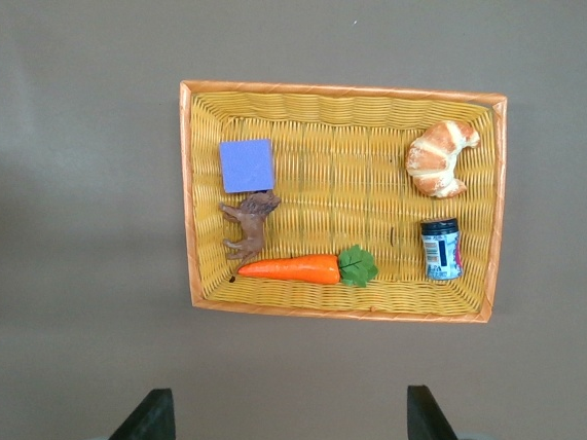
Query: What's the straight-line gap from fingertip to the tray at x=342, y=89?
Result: 15.2 inches
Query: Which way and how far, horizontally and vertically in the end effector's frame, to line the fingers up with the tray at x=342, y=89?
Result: right 1.7 inches, then up 8.2 inches
